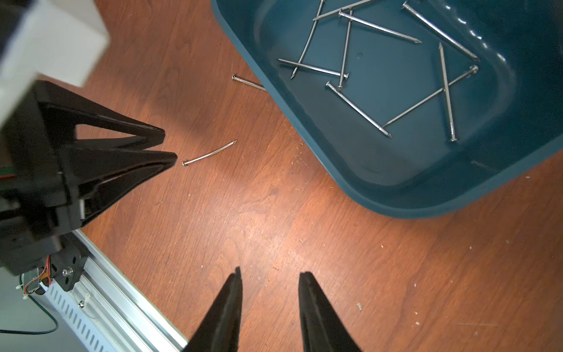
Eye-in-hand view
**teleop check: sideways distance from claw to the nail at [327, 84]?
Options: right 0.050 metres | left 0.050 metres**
right 0.050 metres

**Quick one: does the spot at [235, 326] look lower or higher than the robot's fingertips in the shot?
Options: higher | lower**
lower

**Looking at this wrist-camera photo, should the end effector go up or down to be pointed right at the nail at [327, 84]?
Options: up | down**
up

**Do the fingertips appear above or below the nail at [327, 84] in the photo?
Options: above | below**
below

